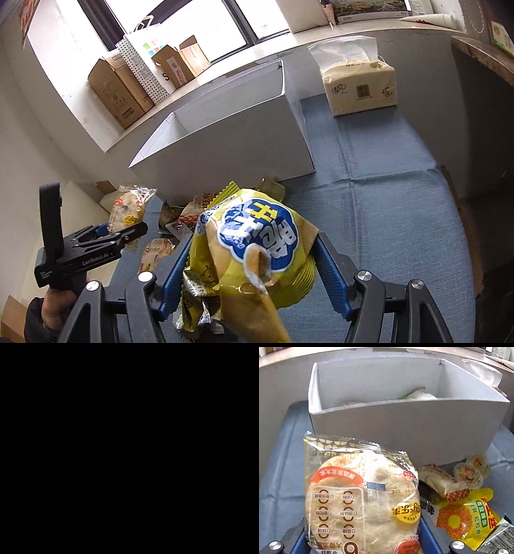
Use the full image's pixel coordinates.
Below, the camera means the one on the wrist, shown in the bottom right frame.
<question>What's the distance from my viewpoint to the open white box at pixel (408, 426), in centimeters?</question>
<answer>Approximately 18.1 cm.</answer>
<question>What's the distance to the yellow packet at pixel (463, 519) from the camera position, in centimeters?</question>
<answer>The depth is 17.8 cm.</answer>
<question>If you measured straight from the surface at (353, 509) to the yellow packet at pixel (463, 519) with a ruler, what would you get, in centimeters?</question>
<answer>I'd say 15.4 cm.</answer>
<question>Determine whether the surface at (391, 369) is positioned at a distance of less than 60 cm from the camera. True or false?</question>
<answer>true</answer>
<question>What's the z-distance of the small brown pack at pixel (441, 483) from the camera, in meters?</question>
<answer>0.176 m or so.</answer>
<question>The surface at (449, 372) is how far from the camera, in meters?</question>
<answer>Approximately 0.339 m.</answer>
